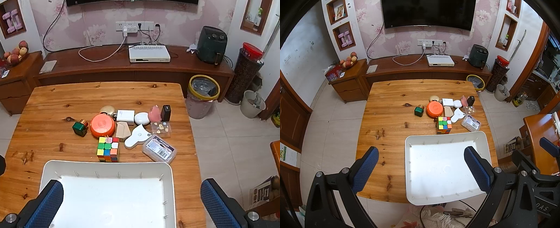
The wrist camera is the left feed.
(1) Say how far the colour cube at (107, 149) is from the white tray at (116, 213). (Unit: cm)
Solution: 16.7 centimeters
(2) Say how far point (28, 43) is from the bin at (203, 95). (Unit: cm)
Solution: 161.1 centimeters
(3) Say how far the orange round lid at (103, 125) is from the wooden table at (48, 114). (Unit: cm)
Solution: 24.5 centimeters
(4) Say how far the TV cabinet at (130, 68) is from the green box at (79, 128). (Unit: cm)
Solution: 86.0 centimeters
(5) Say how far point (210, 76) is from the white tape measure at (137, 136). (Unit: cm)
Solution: 109.2 centimeters
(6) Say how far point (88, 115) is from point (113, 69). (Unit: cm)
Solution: 76.7 centimeters
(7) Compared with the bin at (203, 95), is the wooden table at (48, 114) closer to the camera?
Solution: Yep
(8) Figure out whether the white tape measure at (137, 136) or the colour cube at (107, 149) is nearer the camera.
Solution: The colour cube
